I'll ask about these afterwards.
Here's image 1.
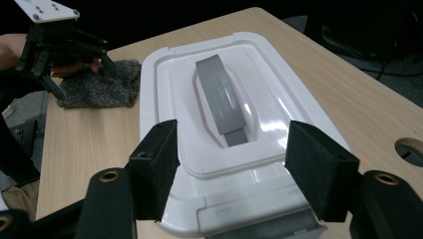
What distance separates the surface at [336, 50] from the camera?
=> 155.9 cm.
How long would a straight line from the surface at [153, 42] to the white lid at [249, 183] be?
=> 51.9 cm.
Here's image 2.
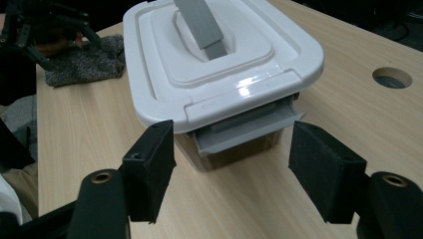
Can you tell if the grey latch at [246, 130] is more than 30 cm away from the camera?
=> No.
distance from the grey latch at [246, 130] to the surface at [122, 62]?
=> 36.6 cm.
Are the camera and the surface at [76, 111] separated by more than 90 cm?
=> No.
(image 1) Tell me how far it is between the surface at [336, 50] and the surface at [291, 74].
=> 161.9 cm.
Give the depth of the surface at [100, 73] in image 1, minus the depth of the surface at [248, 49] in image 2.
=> 23.8 cm.
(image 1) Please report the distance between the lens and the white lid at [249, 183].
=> 16.6 cm.
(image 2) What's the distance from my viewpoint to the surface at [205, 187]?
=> 26.1 cm.
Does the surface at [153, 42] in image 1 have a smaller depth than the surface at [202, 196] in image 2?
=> No.
